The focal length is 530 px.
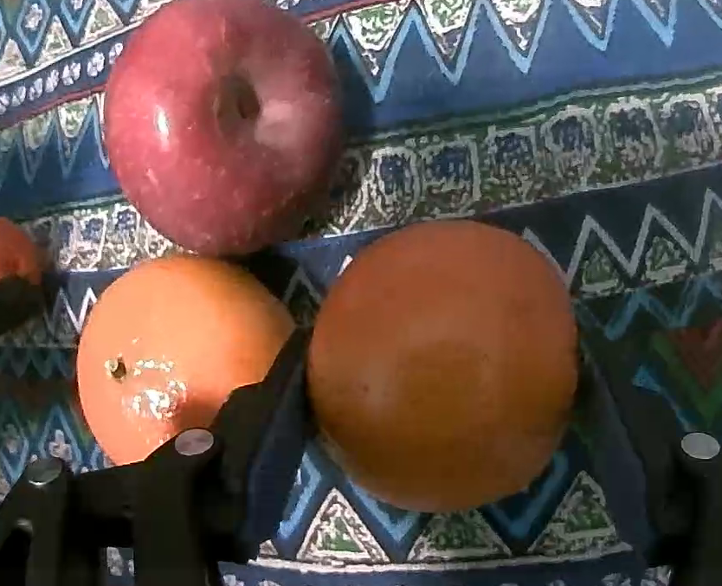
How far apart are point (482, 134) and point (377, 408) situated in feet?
0.31

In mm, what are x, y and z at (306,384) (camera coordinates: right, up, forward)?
(-11, -18, 106)

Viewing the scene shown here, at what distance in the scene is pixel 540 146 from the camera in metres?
0.14

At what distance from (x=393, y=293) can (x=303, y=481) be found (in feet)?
0.28

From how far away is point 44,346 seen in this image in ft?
0.65

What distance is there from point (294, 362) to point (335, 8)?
0.13 metres

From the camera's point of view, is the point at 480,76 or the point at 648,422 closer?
the point at 648,422

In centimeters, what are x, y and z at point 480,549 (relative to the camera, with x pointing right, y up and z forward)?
(3.0, -7.3, 13.5)

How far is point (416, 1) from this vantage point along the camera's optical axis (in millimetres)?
158

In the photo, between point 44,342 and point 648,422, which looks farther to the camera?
point 44,342

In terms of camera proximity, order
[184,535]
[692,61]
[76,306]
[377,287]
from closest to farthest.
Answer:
[184,535] → [377,287] → [692,61] → [76,306]

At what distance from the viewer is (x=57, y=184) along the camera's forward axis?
0.674ft

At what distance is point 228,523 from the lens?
71mm

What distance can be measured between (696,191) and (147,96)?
14.6 cm

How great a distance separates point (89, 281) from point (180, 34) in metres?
0.12

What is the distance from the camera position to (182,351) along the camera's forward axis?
0.384ft

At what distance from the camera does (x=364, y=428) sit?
0.10 meters

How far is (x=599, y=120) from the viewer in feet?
0.45

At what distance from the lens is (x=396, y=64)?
160 mm

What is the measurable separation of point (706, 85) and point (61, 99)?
259 mm

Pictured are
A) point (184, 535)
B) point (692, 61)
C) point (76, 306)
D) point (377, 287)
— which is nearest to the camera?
point (184, 535)

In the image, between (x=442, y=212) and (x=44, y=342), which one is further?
(x=44, y=342)

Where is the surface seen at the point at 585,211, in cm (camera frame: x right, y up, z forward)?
(6.1, 2.1, 13.6)
